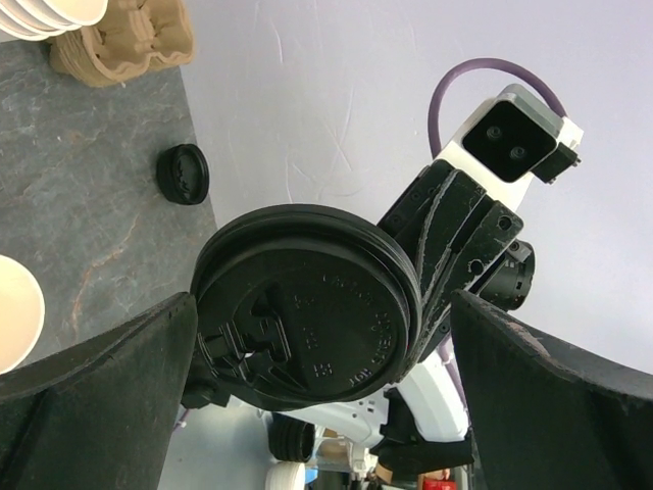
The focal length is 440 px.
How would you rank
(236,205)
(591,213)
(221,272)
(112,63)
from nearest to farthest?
(221,272), (112,63), (591,213), (236,205)

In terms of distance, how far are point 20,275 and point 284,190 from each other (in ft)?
1.656

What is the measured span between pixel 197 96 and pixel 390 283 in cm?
72.4

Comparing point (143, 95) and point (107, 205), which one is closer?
point (107, 205)

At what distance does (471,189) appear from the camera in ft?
0.804

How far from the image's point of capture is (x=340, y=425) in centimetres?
54.0

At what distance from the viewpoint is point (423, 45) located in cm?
66.4

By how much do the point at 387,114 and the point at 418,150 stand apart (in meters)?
0.077

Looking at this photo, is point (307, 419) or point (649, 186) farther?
point (649, 186)

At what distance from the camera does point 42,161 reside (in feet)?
1.548

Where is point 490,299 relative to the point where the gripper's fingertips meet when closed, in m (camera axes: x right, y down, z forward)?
(0.127, 0.023, 0.188)

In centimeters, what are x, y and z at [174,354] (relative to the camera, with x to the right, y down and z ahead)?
(-4.4, 3.2, 12.7)

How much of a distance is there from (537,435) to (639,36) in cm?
70.5

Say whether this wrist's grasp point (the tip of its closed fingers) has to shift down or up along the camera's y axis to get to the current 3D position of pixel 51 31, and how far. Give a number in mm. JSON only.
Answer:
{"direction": "up", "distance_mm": 186}

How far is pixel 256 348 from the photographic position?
15.8 cm

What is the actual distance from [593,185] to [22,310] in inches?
28.97

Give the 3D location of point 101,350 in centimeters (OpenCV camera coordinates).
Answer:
(-4.8, 2.3, 9.3)

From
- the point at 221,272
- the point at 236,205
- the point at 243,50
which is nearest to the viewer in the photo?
the point at 221,272

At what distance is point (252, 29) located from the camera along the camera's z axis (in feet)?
2.352

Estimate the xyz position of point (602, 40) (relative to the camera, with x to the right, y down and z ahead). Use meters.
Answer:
(0.380, -0.282, 0.602)

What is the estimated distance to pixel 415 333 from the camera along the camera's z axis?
0.160 meters

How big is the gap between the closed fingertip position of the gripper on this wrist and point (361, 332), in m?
0.018

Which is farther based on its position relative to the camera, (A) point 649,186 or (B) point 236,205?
(B) point 236,205

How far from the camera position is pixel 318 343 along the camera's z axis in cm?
15.6

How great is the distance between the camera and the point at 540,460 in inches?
3.40

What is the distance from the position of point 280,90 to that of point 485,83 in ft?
1.068

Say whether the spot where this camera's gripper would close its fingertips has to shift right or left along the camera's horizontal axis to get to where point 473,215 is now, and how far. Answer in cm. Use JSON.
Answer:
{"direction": "right", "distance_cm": 8.5}
